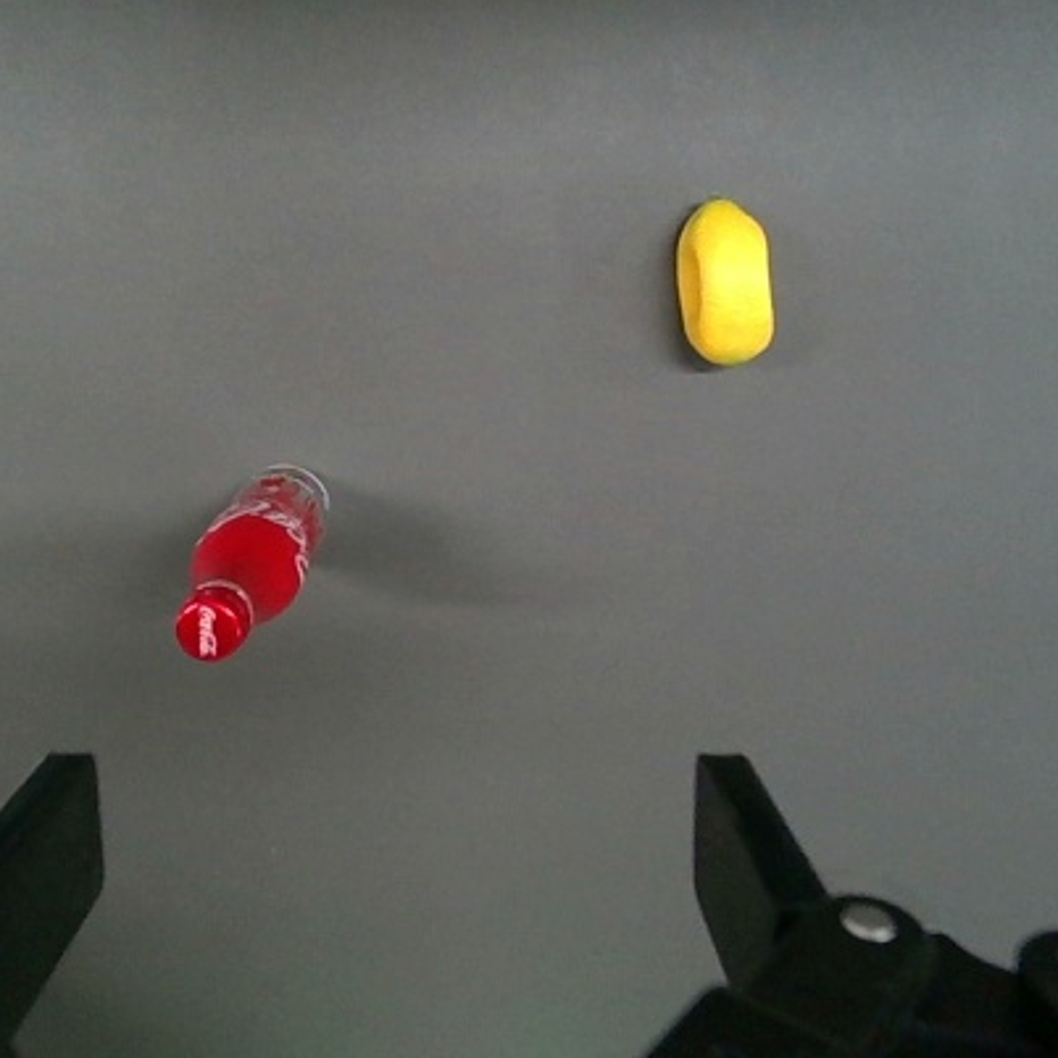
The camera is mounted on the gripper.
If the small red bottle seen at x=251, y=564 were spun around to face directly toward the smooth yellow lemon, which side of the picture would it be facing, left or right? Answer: right
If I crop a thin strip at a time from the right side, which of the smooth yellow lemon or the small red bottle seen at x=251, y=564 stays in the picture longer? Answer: the small red bottle
